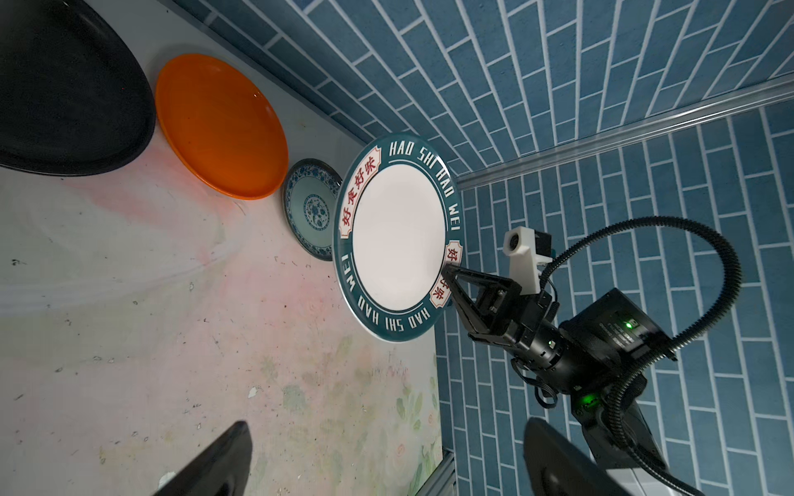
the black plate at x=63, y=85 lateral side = left
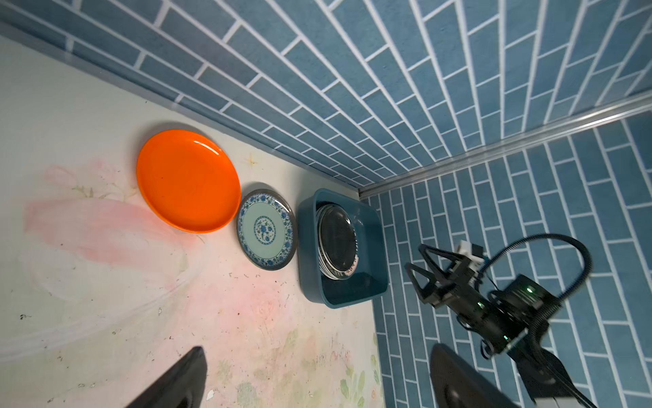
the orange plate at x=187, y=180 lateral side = left
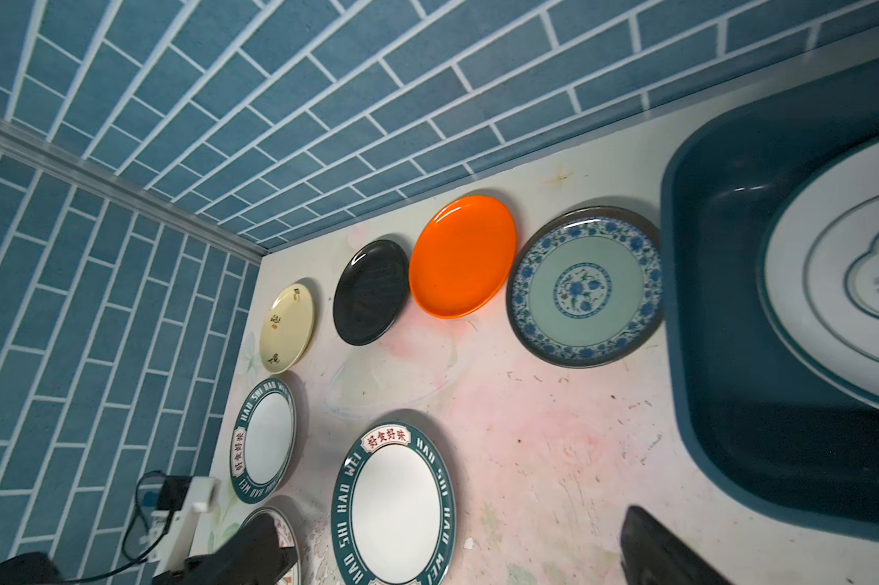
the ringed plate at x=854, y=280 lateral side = right
